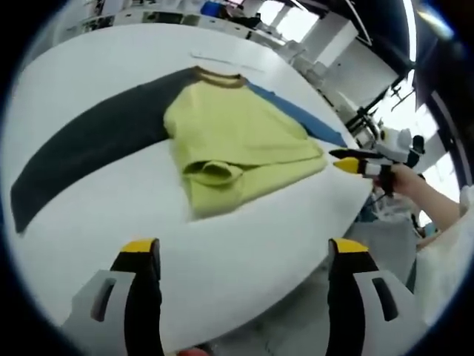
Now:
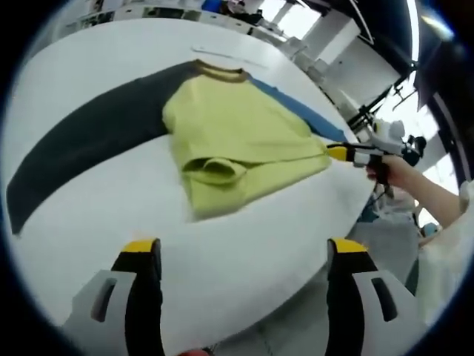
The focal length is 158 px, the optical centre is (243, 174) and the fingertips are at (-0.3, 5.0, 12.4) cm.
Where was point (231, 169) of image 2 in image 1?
[227, 171]
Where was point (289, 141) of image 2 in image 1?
[286, 144]
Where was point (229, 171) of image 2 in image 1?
[226, 173]
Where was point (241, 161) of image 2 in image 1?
[238, 163]
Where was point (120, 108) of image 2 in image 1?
[123, 114]
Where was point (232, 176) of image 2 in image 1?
[228, 177]
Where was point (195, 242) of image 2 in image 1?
[195, 240]
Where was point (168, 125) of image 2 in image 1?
[169, 130]
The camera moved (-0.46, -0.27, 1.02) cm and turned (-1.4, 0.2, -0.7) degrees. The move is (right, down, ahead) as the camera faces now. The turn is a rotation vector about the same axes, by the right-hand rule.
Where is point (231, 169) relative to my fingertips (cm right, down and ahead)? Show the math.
Same point in image 1: (227, 171)
Lens distortion: small
Corrected for the turn = (227, 171) rotated by (1.4, -0.2, 0.7) degrees = (226, 167)
Shift in x = 226 − 231 = -5 px, too small to triangulate
Depth by eye ≈ 15.9 cm
Right of the camera = (x − centre x) × depth / focal length = (231 − 243) × 15.9 / 158 = -1.2 cm
Down from the camera = (y − centre y) × depth / focal length = (169 − 174) × 15.9 / 158 = -0.5 cm
From the fingertips = (right, down, depth) − fingertips = (-1.2, -0.5, 15.9) − (-0.3, 5.0, 12.4) = (-0.9, -5.5, 3.5) cm
If I closed now, would that point be between the fingertips? no
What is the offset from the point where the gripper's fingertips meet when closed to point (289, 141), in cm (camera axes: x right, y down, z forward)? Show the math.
Same point in image 1: (286, 144)
Lens distortion: small
Corrected for the turn = (286, 144) rotated by (1.4, -0.2, 0.7) degrees = (286, 141)
Shift in x = 286 − 289 = -3 px, too small to triangulate
Depth by eye ≈ 28.3 cm
Right of the camera ≈ 8.7 cm
Down from the camera ≈ -6.3 cm
From the fingertips = (right, down, depth) − fingertips = (8.7, -6.3, 28.3) − (-0.3, 5.0, 12.4) = (9.0, -11.3, 15.9) cm
If I closed now, would that point be between the fingertips? no
